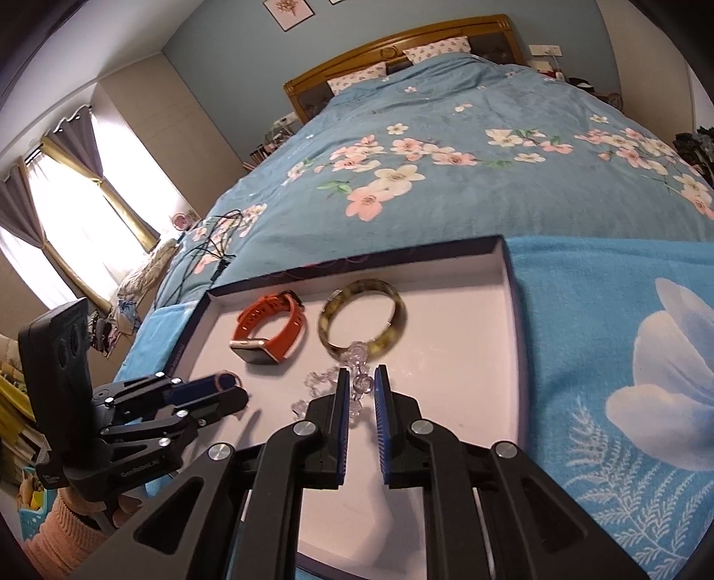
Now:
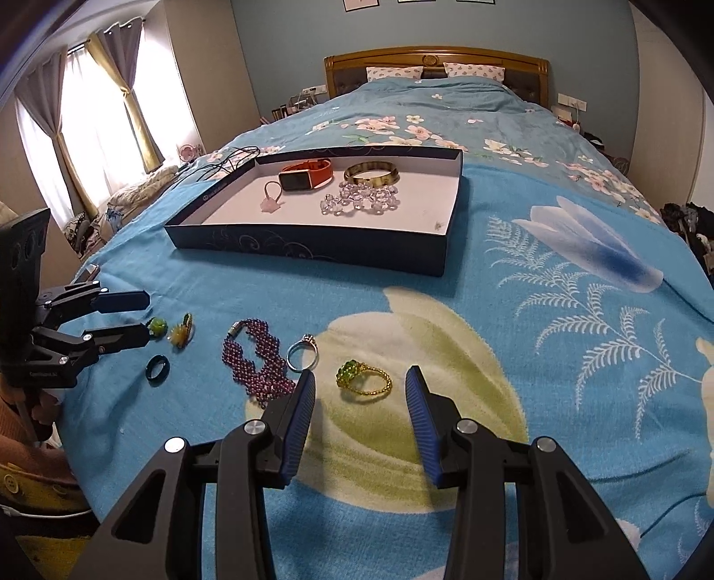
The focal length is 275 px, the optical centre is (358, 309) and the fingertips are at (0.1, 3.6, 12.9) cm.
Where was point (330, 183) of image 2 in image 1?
[303, 343]
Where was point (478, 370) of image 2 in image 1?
out of view
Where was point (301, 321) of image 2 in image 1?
out of view
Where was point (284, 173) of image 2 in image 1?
[235, 344]
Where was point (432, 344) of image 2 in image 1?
out of view
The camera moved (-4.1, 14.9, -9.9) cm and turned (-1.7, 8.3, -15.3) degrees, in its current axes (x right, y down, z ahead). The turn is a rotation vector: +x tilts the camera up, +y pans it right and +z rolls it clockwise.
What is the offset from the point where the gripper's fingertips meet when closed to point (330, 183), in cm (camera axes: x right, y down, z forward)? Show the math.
Match in image 1: (303, 343)
Lens distortion: too large to triangulate
Depth ~ 29.5 cm
Right of the camera ~ -3.3 cm
Down from the camera ~ -14.7 cm
Offset = (right, down, depth) - fingertips = (-3.3, -14.7, 29.5) - (0.1, 3.6, 12.9) = (-3.4, -18.3, 16.6) cm
Would the fingertips close on that exact spot? no
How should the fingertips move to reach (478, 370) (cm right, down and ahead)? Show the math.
Match in image 1: out of view, so can't triangulate
Depth ~ 12.5 cm
Right of the camera ~ 6.0 cm
Down from the camera ~ 3.0 cm
Offset = (right, down, depth) - fingertips = (6.0, 3.0, 12.5) - (0.1, 3.6, 12.9) = (5.9, -0.6, -0.4) cm
Would the fingertips close on that exact spot? no
